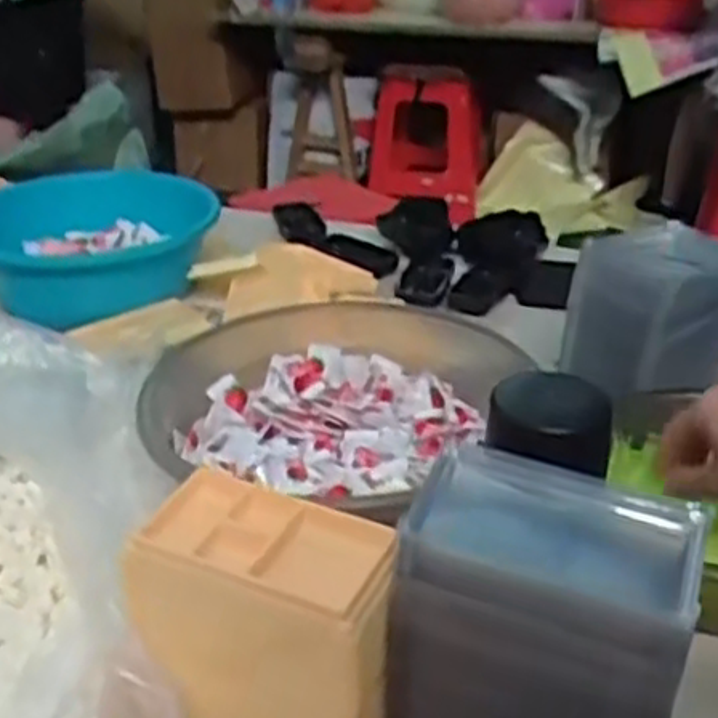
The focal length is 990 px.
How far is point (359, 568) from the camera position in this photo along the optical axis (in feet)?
1.721

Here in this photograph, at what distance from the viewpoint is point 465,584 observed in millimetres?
494

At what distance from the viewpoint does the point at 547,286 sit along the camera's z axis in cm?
126.6

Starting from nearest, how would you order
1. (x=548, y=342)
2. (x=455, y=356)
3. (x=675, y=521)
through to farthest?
(x=675, y=521)
(x=455, y=356)
(x=548, y=342)

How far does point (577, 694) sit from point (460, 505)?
116 mm

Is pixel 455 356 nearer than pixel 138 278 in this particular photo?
Yes

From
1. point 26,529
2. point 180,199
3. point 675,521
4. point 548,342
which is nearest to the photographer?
point 675,521

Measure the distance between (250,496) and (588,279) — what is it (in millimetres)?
336

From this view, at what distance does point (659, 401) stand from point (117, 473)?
41.5 centimetres

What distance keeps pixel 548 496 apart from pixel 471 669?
0.100 metres

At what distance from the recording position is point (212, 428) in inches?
30.32

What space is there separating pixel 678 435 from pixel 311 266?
575 mm

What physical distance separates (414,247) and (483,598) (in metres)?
0.791

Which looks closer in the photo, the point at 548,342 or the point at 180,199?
the point at 548,342

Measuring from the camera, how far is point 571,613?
0.482 meters

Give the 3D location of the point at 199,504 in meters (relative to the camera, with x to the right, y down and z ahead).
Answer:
(-0.090, 0.082, 0.557)

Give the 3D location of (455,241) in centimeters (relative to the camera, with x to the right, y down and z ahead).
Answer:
(11.9, -14.5, 122.7)

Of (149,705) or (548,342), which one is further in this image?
(548,342)

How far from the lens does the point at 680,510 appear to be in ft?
1.682

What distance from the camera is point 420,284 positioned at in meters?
1.130

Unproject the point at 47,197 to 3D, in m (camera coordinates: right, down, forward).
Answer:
(-0.385, -0.199, 1.213)

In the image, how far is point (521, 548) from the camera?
21.47 inches

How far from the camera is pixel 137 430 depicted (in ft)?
2.303
